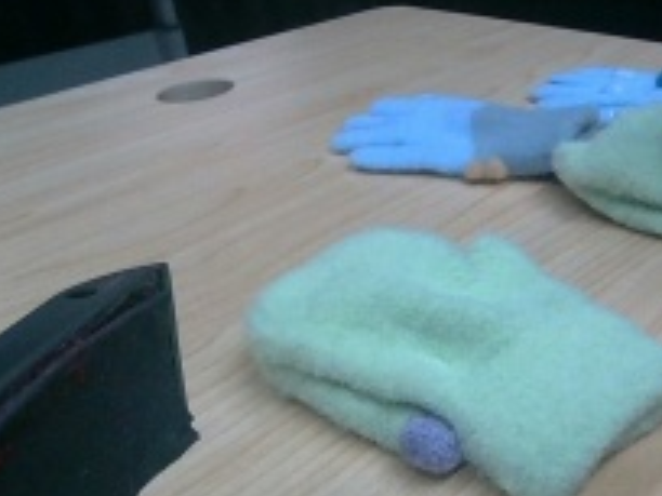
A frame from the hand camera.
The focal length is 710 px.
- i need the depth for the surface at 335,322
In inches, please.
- 7.6 inches.
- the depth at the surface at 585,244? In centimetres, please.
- 24.9 centimetres.
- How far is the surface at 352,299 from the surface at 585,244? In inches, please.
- 4.0 inches.
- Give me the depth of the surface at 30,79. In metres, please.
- 1.633 metres.
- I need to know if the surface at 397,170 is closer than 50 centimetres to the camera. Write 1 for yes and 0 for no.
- 1
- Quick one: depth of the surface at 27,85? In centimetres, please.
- 163.4 centimetres.
